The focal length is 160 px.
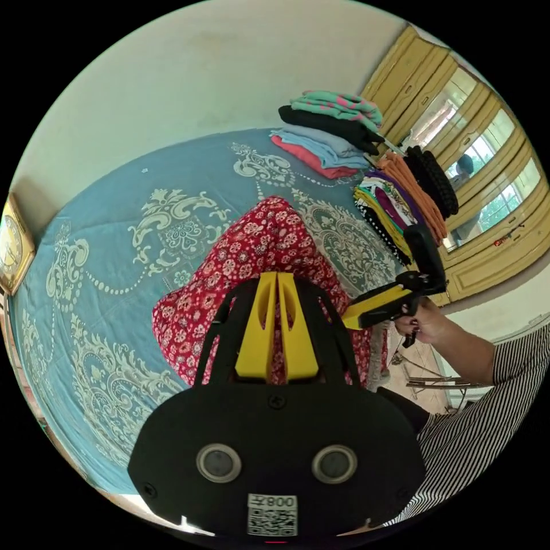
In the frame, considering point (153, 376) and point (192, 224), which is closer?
point (153, 376)

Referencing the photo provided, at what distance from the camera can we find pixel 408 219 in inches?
19.36

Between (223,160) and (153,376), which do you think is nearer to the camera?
(153,376)

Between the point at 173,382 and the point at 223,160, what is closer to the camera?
the point at 173,382

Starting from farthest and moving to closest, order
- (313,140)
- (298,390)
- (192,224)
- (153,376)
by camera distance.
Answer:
(313,140)
(192,224)
(153,376)
(298,390)

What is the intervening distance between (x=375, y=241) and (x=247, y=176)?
0.566m

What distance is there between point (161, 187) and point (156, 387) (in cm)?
57.7

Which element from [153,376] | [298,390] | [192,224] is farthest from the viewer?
[192,224]

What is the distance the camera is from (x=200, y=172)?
46.4cm

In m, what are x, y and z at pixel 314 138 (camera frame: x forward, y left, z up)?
(0.538, -0.164, 0.625)

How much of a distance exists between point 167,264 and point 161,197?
9.60 inches

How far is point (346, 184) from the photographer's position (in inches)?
27.13

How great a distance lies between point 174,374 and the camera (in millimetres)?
272

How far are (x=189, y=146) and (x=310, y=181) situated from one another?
0.556 meters

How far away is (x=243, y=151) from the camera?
1.859 ft

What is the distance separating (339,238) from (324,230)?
0.061 m

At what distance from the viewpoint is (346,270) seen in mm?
476

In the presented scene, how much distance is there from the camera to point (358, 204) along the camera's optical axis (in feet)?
1.983

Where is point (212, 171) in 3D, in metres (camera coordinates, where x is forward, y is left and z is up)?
(0.480, 0.233, 0.397)

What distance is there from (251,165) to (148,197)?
40.0cm

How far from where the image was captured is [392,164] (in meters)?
0.468

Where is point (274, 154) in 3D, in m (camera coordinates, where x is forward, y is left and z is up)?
(0.617, 0.011, 0.586)

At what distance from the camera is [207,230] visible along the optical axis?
405mm
